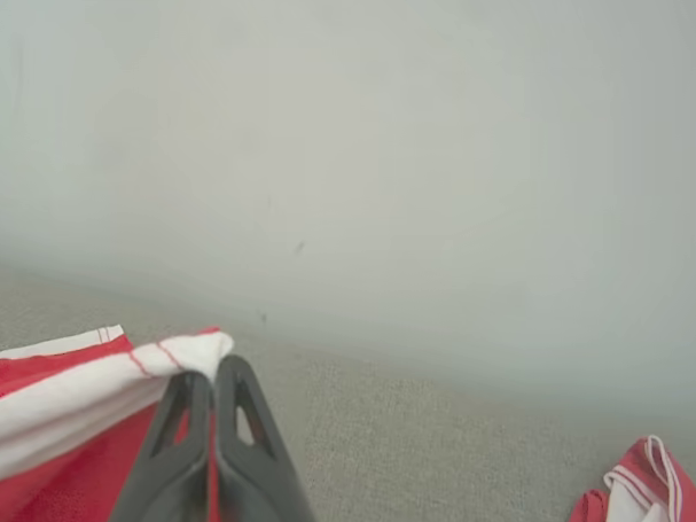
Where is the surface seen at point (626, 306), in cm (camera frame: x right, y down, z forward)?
(20.8, 3.7, 47.8)

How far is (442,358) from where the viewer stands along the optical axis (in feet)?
1.760

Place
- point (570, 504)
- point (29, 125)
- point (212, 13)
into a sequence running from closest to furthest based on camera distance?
point (570, 504) → point (212, 13) → point (29, 125)

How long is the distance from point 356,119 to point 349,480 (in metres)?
0.256

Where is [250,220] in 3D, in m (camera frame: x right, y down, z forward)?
(-0.085, -0.035, 0.493)

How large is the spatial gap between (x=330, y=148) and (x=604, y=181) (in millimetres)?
188

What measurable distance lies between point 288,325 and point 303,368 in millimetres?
180

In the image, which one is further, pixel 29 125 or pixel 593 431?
pixel 29 125

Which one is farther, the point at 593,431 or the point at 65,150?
the point at 65,150

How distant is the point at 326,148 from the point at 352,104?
3.8cm

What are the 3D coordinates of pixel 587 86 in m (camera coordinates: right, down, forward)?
(0.146, -0.108, 0.400)

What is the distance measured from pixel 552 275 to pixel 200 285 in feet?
1.000

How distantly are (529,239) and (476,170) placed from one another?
6.8cm

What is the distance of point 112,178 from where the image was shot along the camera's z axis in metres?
0.491

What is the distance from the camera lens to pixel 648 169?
42.1 cm

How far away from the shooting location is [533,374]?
0.528 metres

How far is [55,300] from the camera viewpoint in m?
0.391

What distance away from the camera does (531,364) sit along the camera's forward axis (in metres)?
0.522

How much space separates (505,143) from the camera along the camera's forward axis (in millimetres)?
425

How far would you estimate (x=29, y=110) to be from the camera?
468 millimetres

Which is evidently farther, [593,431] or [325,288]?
[325,288]

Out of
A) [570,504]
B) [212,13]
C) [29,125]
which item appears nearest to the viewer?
[570,504]

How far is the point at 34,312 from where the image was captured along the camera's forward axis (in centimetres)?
37.1
